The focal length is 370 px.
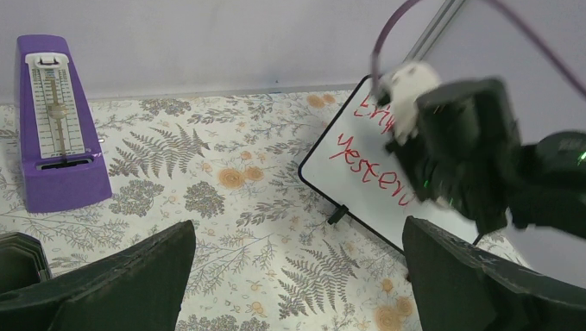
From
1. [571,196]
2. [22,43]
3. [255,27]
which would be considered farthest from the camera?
[255,27]

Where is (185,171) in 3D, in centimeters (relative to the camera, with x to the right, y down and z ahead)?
(-16.0, 0.9, 55.5)

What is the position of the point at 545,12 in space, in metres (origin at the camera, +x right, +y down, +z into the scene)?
(0.469, -0.284, 0.678)

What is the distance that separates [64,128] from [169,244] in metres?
0.347

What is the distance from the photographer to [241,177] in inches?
23.01

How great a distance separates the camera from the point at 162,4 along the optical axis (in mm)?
523

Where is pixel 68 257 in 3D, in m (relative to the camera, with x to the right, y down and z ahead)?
(-0.256, 0.105, 0.423)

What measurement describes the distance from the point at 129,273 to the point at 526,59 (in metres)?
0.836

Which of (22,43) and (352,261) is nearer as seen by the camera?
(22,43)

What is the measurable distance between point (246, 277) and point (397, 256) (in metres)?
0.257

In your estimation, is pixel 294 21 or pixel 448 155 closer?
pixel 448 155

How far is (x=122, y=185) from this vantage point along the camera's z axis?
50.4 cm

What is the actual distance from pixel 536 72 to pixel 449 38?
21.0cm

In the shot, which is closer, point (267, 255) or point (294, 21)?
point (267, 255)

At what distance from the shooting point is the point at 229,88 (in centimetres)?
70.2

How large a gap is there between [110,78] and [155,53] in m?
0.078

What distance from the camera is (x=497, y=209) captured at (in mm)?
314

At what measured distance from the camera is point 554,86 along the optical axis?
0.684m

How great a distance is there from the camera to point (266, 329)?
17.72 inches

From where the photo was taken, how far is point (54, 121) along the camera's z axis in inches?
15.20

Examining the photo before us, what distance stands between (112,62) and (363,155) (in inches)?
15.87

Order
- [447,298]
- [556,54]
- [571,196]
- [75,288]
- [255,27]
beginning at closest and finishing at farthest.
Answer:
[75,288] → [447,298] → [571,196] → [255,27] → [556,54]

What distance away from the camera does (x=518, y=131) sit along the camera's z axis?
0.299m
